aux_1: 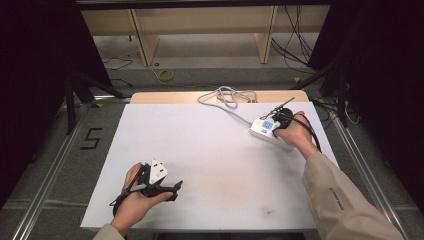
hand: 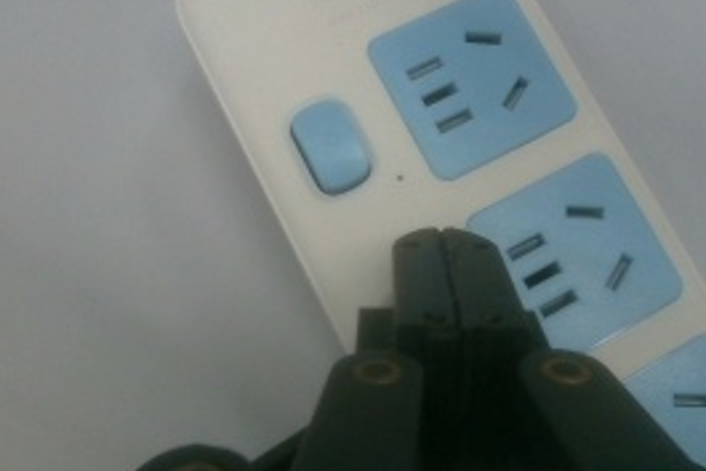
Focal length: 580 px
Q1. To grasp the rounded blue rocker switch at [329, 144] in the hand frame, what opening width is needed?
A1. ~1.3cm.

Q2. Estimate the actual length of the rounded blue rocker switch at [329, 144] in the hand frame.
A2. ~1.9cm.

